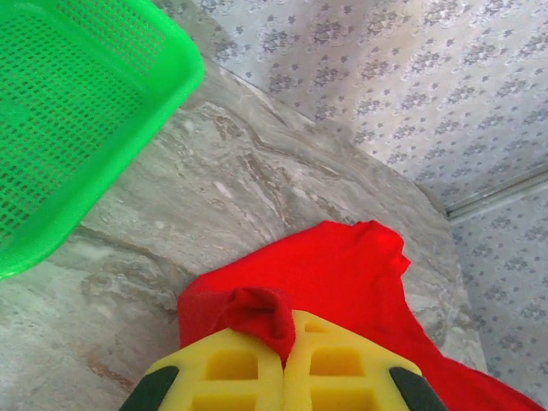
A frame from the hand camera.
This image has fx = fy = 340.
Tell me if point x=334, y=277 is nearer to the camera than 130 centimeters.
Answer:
Yes.
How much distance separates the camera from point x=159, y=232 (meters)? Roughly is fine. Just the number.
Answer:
0.41
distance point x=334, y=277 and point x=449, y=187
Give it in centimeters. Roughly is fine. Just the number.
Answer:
54
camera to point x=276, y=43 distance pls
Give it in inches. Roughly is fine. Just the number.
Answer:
22
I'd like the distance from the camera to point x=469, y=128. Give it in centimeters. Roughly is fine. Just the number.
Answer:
71
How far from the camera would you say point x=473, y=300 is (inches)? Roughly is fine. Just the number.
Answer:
34
